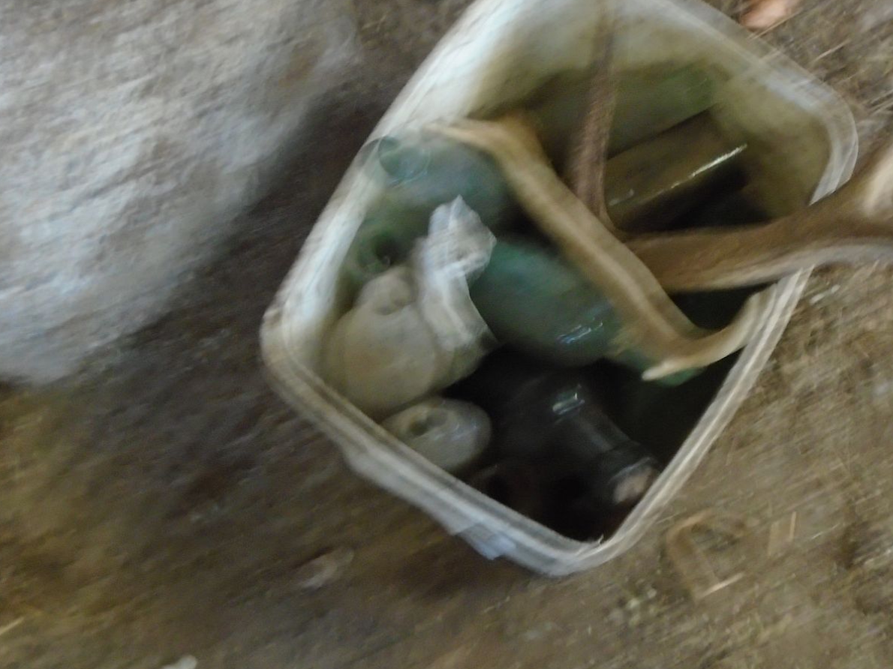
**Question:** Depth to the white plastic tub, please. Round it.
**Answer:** The camera is 40 in from the white plastic tub.

